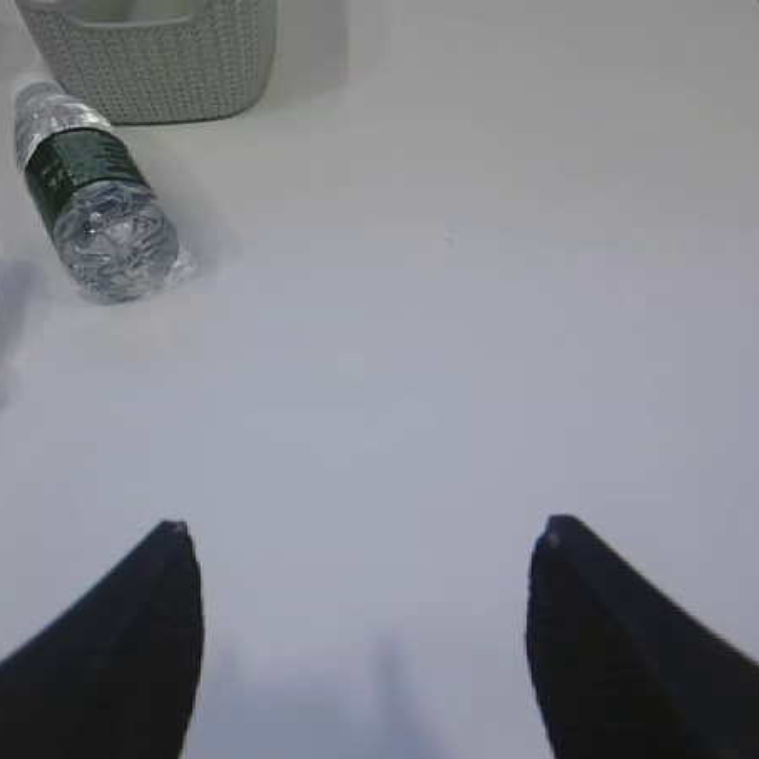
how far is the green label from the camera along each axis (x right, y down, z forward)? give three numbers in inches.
(-6.0, -4.3, 16.9)
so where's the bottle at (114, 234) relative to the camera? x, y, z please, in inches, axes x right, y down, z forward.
(-5.0, -2.7, 16.2)
